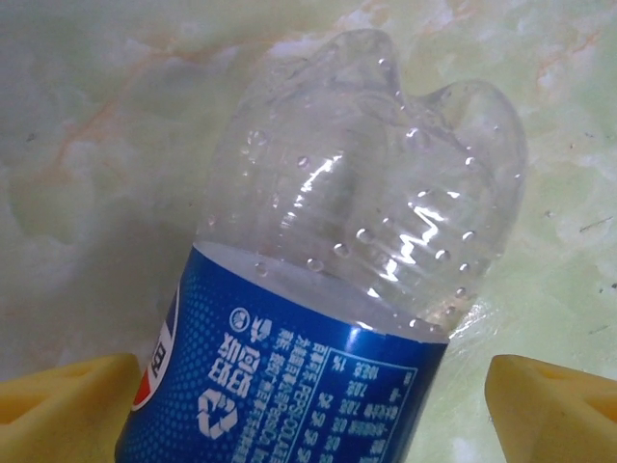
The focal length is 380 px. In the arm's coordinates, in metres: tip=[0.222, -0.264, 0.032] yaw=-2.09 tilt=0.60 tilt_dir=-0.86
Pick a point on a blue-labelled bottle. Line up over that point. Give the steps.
Blue-labelled bottle: pixel (362, 200)
Going straight down, the gripper lands at: (312, 349)
Gap right in the picture ≈ 0.019 m
Gap up in the picture ≈ 0.041 m
Picture right, in the arm's axes = (cos(yaw), sin(yaw)) = (cos(-2.09), sin(-2.09)) = (-0.496, -0.868)
Picture up, in the arm's axes = (-sin(yaw), cos(yaw)) = (0.868, -0.496)
Move = gap right × picture right + gap up × picture up = 0.019 × (-0.496, -0.868) + 0.041 × (0.868, -0.496) = (0.026, -0.037) m
Goal = tip + move = (0.222, -0.264) + (0.026, -0.037) = (0.248, -0.301) m
Length of the move = √(0.026² + (-0.037)²) = 0.045 m
Lined up before the move (within 0.02 m)? 0.045 ≥ 0.02, so no
